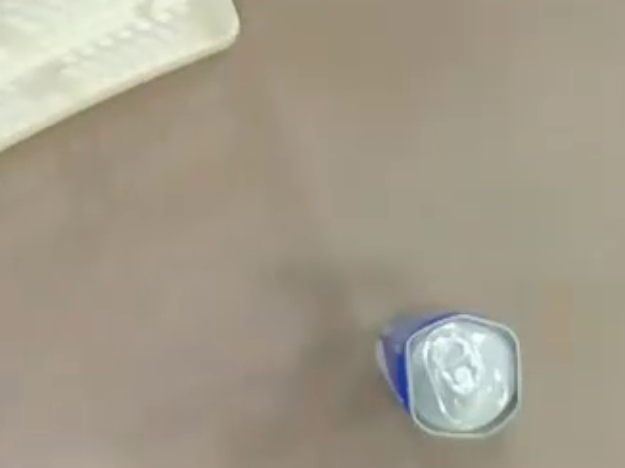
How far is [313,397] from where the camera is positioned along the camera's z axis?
0.409 metres

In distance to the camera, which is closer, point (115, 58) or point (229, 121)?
point (115, 58)

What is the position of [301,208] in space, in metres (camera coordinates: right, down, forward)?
(-0.007, -0.016, 0.421)

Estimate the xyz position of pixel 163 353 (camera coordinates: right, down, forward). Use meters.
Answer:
(-0.092, 0.071, 0.414)

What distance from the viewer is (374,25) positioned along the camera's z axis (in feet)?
1.411

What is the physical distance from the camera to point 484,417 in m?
0.290

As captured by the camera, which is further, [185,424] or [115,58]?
[185,424]

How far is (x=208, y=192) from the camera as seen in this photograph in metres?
0.423

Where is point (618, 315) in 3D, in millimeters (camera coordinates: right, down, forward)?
(195, 50, 410)

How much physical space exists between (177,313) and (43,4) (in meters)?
0.205

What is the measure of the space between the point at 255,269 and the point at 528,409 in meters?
0.190

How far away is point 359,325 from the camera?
16.26 inches

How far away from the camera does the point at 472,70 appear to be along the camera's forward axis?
16.80 inches

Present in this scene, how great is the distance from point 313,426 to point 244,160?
0.167 metres

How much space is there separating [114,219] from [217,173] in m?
0.071

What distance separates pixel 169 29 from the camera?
351 mm

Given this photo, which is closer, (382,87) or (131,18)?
(131,18)

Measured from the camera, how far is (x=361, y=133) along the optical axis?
42.4 cm

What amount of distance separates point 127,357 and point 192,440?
2.54 inches

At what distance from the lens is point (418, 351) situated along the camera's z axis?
0.291 m

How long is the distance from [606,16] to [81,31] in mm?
333
